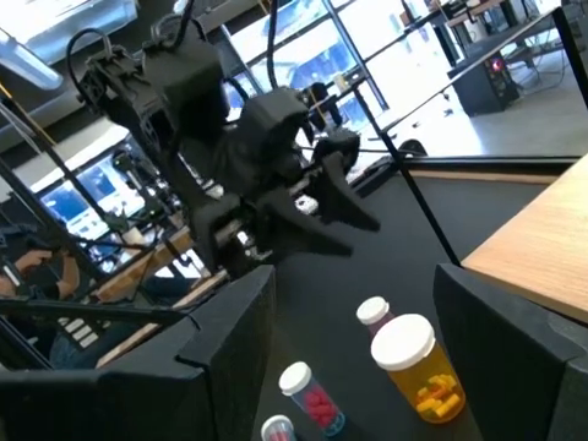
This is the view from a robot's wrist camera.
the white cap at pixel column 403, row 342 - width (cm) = 4.3
